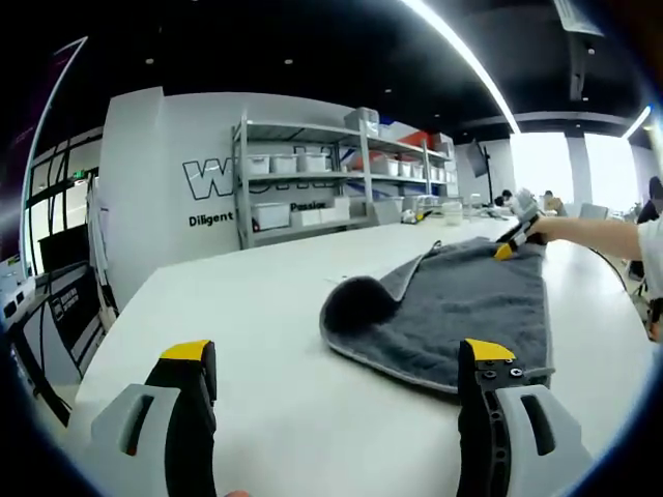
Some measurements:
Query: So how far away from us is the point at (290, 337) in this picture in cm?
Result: 24.5 cm
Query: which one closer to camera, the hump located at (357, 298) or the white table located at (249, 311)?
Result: the hump
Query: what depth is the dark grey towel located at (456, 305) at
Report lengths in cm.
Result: 25.0 cm
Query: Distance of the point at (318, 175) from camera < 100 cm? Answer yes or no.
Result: no
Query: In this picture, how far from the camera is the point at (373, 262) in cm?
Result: 54.0 cm
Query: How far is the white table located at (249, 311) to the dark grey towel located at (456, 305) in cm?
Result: 30.2 cm
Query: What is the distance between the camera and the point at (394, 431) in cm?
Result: 10.7 cm
